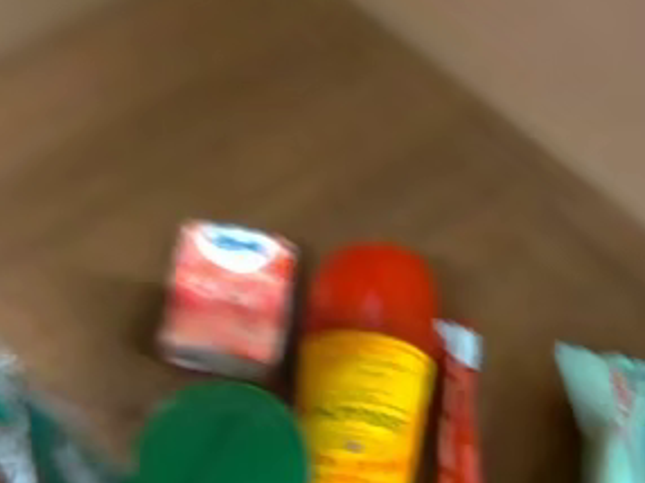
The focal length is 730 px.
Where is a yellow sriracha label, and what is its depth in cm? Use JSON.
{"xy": [366, 373], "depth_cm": 32.1}
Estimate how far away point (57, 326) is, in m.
0.374
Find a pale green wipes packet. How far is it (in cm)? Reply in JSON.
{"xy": [641, 405], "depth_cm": 33.8}
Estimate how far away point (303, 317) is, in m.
0.387
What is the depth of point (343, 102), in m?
0.467
